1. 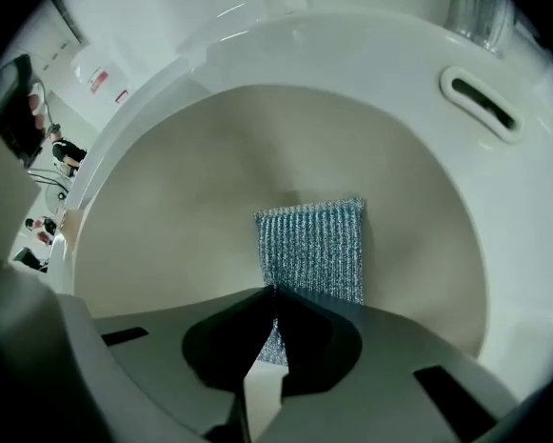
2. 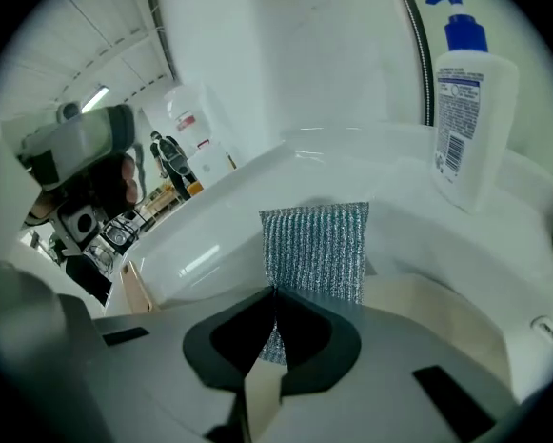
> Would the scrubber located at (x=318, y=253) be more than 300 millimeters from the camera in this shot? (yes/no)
No.
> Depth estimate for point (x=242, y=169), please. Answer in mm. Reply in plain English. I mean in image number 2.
304 millimeters from the camera.
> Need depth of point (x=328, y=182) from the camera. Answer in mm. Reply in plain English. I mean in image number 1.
It's about 110 millimeters away.
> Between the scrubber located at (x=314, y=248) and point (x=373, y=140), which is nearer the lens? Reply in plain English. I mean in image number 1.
That would be point (x=373, y=140).
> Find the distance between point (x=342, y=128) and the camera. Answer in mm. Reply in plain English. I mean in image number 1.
Depth: 85 millimeters.
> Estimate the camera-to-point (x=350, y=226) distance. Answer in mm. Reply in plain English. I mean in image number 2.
Roughly 105 millimeters.
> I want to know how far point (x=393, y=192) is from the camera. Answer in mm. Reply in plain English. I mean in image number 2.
The camera is 119 millimeters from point (x=393, y=192).
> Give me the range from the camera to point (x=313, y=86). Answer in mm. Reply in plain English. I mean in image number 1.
78 millimeters from the camera.
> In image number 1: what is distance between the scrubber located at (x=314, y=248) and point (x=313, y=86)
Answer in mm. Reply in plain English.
About 123 millimeters apart.
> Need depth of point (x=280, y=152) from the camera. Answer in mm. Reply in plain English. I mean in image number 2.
About 324 millimeters from the camera.
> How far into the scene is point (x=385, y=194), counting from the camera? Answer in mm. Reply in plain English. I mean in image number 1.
I'd say 84 millimeters.
